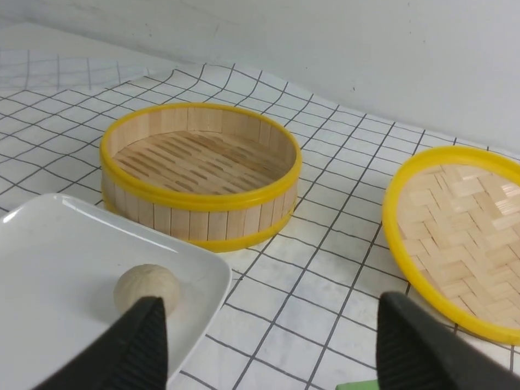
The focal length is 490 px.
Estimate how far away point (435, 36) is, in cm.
72.0
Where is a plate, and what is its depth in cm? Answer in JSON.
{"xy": [4, 307], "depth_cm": 40.9}
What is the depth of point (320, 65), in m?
0.825
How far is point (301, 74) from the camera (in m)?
0.849
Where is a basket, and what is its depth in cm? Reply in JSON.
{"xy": [200, 159], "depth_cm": 59.7}
